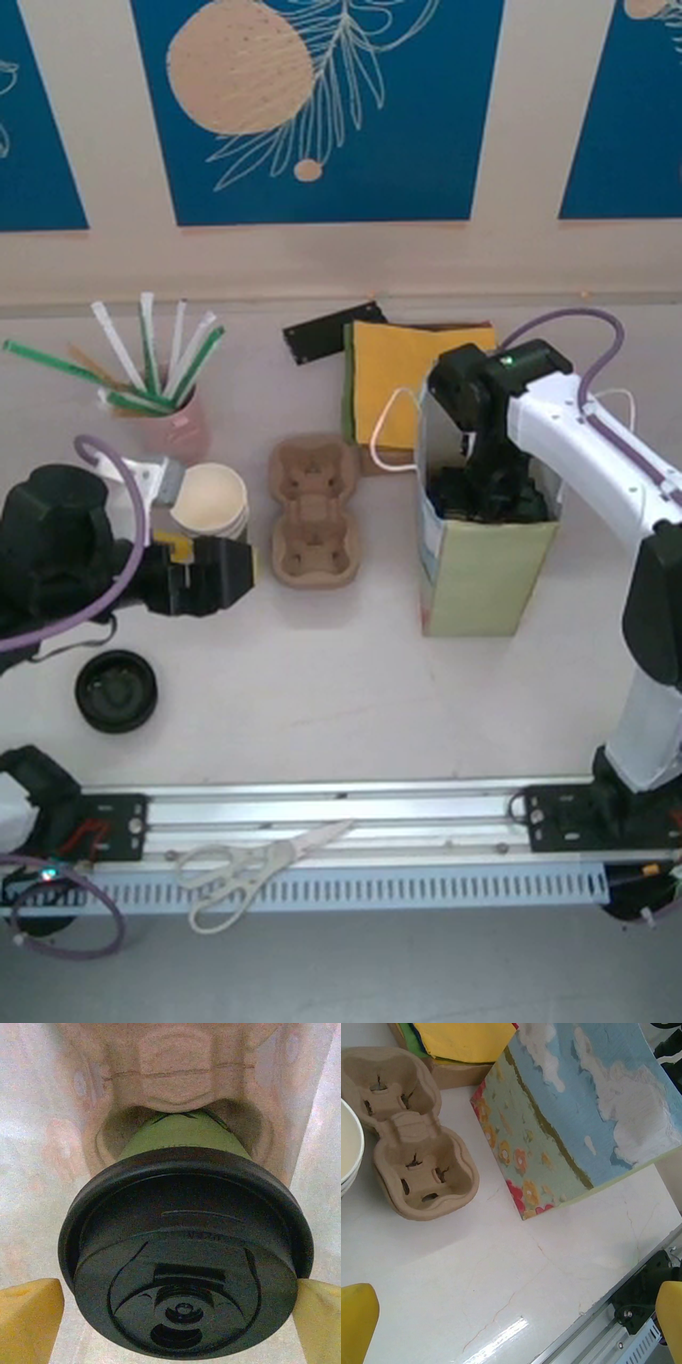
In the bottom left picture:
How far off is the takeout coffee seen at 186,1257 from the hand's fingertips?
0.022 meters

